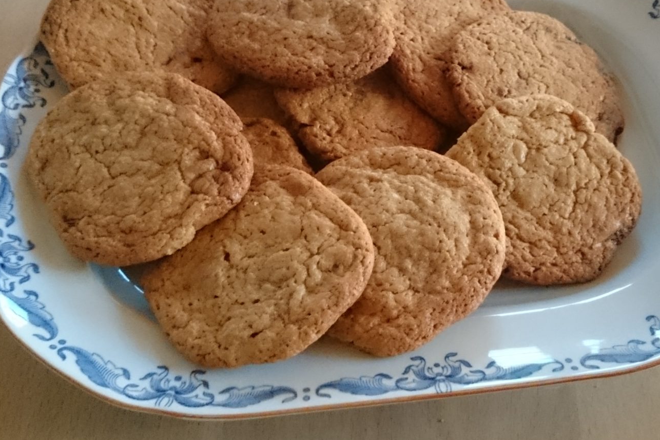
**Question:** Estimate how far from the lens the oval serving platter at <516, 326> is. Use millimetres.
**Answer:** Approx. 336 mm.

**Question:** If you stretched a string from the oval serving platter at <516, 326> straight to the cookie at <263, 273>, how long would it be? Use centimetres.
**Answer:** Approx. 10.4 cm.

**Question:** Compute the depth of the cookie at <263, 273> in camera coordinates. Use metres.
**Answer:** Approx. 0.326 m.

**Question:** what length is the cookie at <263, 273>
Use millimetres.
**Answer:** Approx. 88 mm.

